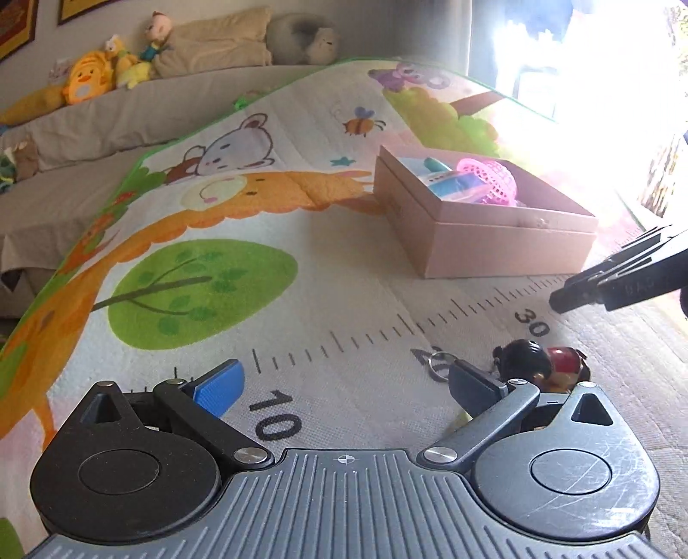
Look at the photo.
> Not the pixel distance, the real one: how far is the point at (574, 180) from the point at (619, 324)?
14.3 inches or so.
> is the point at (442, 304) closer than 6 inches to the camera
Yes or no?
no
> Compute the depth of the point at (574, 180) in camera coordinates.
Looks like 18.0 inches.
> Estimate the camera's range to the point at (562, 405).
2.9 inches, roughly.
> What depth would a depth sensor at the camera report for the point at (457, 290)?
Depth: 9.9 inches.
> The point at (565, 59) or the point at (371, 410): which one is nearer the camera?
The point at (371, 410), it seems.
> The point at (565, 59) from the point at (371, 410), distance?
My estimate is 115.3 inches.
